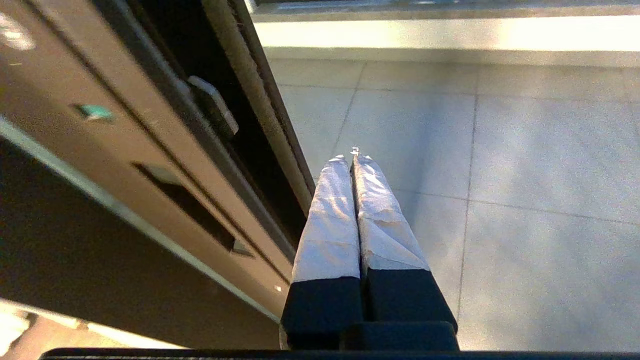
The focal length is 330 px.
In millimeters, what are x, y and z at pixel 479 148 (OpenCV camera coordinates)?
(674, -151, 1345)

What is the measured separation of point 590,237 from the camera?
107.3cm

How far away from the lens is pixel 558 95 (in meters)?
1.395

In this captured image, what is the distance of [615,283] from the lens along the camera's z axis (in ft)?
3.248

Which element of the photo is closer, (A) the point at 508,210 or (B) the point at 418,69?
(A) the point at 508,210

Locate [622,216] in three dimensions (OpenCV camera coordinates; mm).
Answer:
(1040, 110, 1084)

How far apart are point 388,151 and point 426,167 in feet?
0.599

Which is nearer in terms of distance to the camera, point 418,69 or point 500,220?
point 500,220

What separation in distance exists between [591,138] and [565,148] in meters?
0.112

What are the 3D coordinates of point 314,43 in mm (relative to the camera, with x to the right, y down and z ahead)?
(-20, -791, 1809)

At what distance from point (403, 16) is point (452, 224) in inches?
40.00

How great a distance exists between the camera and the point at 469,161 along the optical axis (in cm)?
132.3

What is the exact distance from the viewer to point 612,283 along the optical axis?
991 millimetres

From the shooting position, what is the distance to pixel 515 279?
1.061m

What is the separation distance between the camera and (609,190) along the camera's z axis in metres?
1.138

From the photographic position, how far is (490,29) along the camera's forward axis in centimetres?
147.9

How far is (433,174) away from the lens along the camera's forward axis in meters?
1.330

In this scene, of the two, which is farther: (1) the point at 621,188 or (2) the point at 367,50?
(2) the point at 367,50

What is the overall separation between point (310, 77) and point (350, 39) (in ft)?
0.964

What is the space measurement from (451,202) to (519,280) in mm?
348

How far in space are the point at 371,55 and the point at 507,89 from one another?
0.702 m
